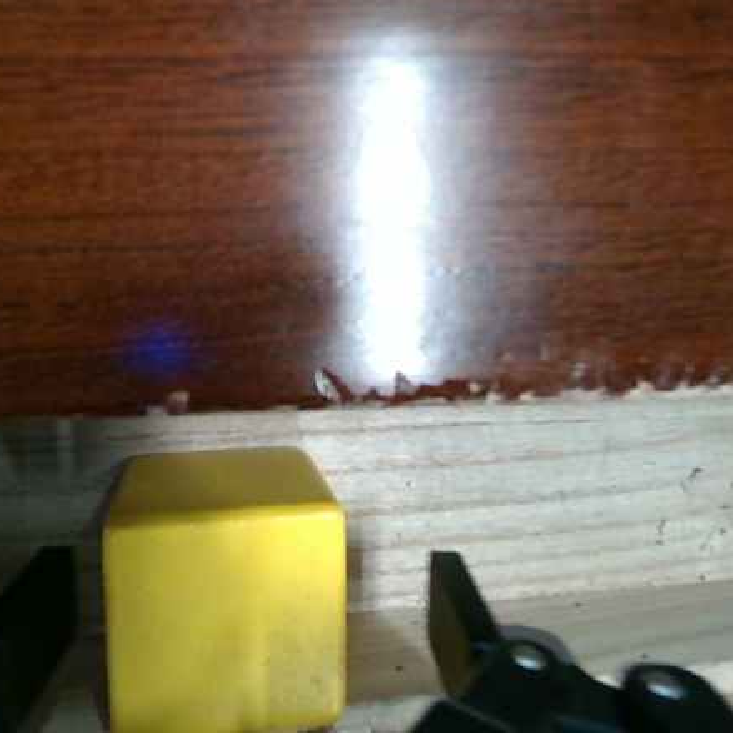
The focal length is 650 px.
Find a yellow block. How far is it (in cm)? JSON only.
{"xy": [224, 542], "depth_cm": 13.3}
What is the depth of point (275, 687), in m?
0.136
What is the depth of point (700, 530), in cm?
21.1
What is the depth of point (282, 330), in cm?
9.2
